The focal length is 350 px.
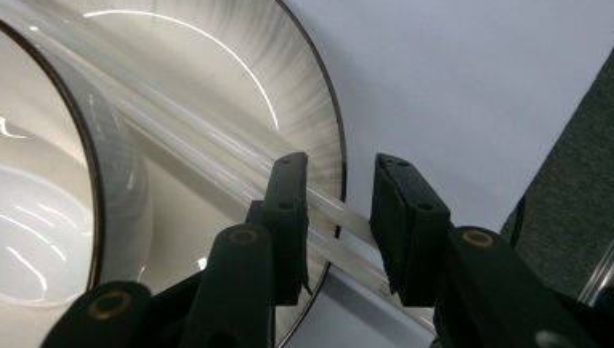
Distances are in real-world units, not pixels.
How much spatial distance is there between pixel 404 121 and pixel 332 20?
0.06 metres

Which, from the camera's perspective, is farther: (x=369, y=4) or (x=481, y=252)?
(x=369, y=4)

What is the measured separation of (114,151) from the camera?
0.287 ft

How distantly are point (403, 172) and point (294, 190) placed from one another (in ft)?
0.10

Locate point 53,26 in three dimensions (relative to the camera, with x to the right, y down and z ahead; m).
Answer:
(-0.103, -0.060, 0.141)

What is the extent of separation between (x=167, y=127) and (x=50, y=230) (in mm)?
53

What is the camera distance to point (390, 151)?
0.15m

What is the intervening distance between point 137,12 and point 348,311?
6.13 inches

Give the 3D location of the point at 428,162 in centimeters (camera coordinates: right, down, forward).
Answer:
(5.4, -0.5, 15.4)

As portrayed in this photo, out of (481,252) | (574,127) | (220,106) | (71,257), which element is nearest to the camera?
(481,252)

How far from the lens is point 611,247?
0.83 meters

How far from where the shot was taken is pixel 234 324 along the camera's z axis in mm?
50

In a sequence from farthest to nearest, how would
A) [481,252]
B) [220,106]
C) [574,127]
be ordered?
[574,127]
[220,106]
[481,252]

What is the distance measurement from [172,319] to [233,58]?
10.7cm

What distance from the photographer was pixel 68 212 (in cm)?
12.0

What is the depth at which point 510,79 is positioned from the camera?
156mm

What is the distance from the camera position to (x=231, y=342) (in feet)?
0.16

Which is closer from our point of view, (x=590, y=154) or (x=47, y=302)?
(x=47, y=302)

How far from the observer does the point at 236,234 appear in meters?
0.07

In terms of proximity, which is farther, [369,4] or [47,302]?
[369,4]

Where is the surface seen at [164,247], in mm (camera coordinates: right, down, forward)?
(-59, 30, 144)

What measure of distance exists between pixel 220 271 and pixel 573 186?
3.288 feet

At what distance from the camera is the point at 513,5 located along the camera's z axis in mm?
157
